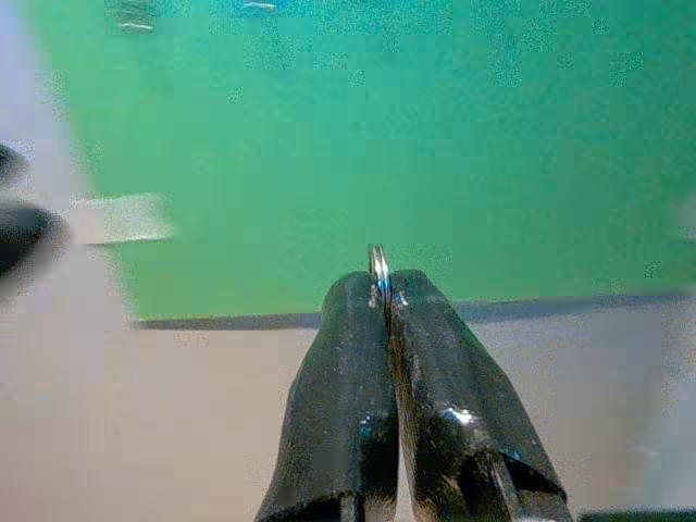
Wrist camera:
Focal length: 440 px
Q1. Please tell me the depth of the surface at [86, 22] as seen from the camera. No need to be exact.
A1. 33 cm.

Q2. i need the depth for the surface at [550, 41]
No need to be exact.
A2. 32 cm.

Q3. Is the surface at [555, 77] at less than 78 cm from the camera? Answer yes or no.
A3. Yes.

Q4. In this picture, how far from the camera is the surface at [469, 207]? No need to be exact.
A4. 37 cm.

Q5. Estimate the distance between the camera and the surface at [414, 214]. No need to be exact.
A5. 38 cm.

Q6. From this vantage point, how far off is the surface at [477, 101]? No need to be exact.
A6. 34 cm.

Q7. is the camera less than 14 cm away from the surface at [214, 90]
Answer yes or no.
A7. No.

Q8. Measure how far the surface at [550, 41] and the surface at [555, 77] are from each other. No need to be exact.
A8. 3 cm.

